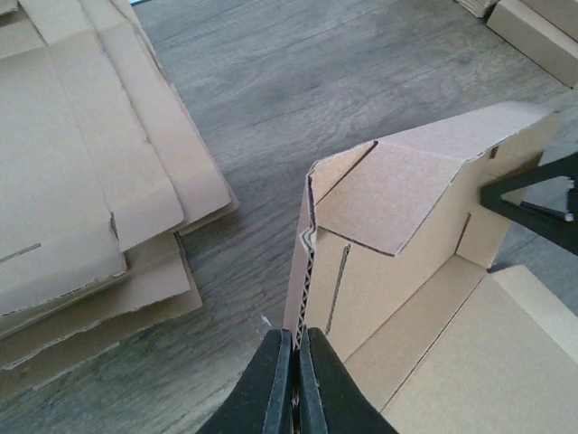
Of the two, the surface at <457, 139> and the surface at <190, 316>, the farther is the surface at <190, 316>.
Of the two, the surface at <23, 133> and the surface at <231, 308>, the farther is the surface at <23, 133>.
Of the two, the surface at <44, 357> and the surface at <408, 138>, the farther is the surface at <44, 357>.
